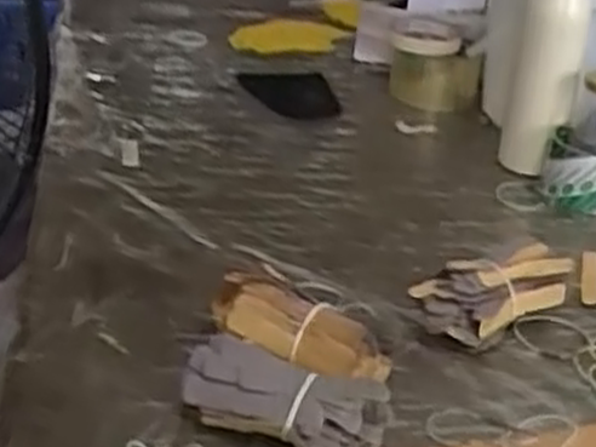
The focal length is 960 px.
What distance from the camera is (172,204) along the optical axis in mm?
838

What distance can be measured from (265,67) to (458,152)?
0.309m

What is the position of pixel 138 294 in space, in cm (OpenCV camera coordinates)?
(-11.1, 5.1, 70.2)

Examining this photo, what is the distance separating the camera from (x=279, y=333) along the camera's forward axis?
0.613 meters

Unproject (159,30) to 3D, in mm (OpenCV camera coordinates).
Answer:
(-171, -240, 1223)

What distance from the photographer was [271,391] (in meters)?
0.563

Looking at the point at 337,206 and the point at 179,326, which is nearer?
the point at 179,326

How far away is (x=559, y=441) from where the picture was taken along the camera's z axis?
1.883 ft

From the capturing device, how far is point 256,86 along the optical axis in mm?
1053

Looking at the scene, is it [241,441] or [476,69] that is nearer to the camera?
[241,441]

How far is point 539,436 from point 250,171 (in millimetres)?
428

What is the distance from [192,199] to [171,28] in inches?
18.90

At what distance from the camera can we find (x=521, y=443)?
57.2cm

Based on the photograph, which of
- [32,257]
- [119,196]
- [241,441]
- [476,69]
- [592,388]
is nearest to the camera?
[241,441]

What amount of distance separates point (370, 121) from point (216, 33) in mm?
341

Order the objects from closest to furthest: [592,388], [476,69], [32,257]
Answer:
1. [592,388]
2. [32,257]
3. [476,69]

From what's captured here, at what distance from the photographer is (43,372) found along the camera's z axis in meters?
0.617

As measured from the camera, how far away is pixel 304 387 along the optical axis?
0.562m

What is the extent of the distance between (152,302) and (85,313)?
0.151 feet

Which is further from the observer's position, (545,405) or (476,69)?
(476,69)

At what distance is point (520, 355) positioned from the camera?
0.664 metres

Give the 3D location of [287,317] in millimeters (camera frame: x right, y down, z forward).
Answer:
(-6, 60, 614)

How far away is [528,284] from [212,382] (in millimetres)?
250
